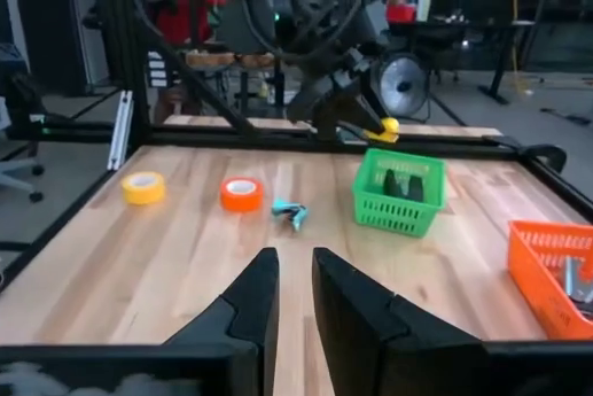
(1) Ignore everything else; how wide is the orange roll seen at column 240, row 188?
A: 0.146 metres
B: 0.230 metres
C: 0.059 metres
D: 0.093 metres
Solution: C
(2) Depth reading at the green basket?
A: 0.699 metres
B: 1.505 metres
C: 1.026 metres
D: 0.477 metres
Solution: D
